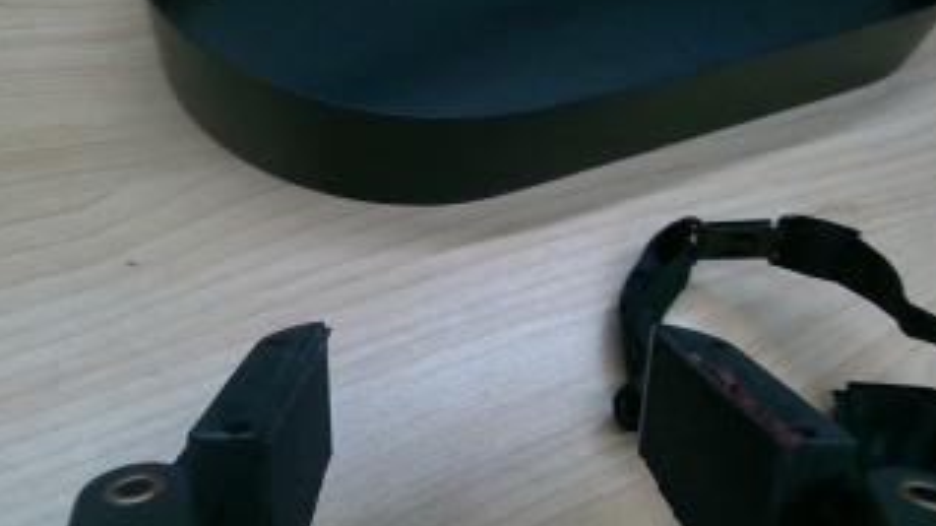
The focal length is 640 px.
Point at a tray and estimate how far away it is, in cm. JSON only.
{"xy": [397, 93], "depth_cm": 19.5}
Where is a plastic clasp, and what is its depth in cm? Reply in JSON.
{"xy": [727, 240], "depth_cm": 16.5}
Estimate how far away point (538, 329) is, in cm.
15.7
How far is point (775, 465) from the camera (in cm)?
6.8
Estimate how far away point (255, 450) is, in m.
0.070
